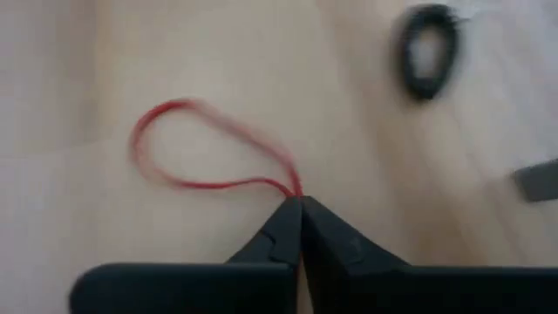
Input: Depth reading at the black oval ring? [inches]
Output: 5.2 inches.
